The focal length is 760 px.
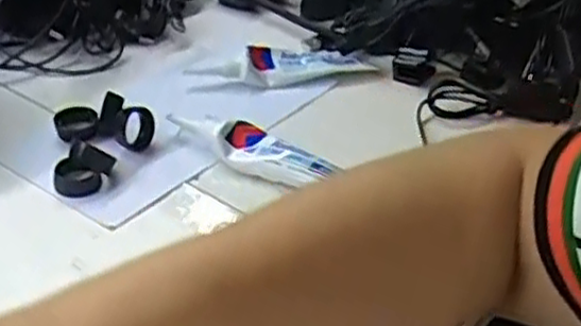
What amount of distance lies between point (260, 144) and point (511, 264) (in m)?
0.218

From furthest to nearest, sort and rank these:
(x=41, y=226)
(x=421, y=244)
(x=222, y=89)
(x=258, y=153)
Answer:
(x=222, y=89), (x=258, y=153), (x=41, y=226), (x=421, y=244)

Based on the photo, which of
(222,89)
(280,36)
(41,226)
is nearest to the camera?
(41,226)

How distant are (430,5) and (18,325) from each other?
0.467m

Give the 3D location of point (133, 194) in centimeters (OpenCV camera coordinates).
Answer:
(-9.6, 2.0, 46.5)

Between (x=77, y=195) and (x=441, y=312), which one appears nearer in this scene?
(x=441, y=312)

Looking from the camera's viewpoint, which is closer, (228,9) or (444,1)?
(444,1)

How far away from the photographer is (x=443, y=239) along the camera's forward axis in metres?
0.299

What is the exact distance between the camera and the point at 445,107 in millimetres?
560

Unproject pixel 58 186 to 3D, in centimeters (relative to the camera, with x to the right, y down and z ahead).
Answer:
(-14.1, 1.4, 46.0)

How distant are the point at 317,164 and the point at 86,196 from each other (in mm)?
142

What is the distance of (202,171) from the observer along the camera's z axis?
486 millimetres

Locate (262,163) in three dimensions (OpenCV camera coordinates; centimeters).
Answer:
(-1.8, 0.0, 48.3)

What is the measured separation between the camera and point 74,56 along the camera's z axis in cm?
59.6

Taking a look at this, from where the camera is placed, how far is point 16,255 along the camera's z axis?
1.358ft

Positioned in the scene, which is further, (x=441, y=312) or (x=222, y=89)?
(x=222, y=89)

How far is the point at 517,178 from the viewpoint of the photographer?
30.8 centimetres

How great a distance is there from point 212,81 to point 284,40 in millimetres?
126

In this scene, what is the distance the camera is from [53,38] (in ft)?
1.984

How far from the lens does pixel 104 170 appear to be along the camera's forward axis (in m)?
0.476

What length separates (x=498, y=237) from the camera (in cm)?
30.6

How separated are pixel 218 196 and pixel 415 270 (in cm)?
19.2

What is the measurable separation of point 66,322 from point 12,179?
26.4 cm
